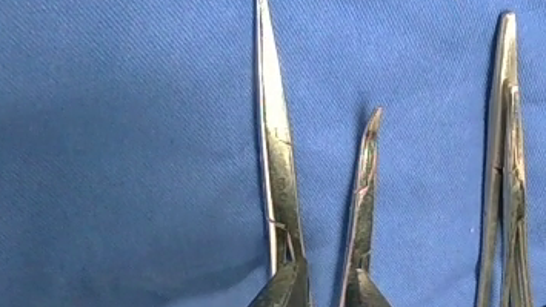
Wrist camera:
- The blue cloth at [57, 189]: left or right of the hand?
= left
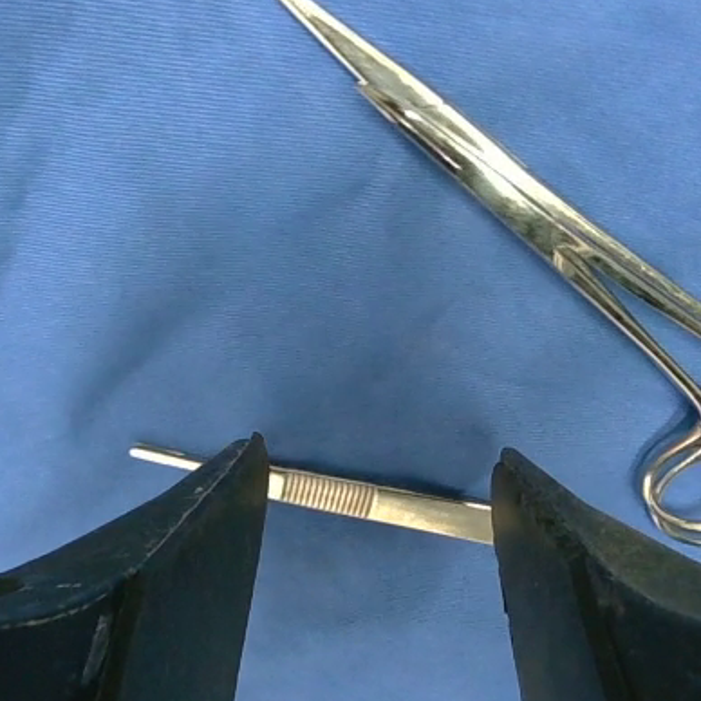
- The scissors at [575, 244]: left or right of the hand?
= right
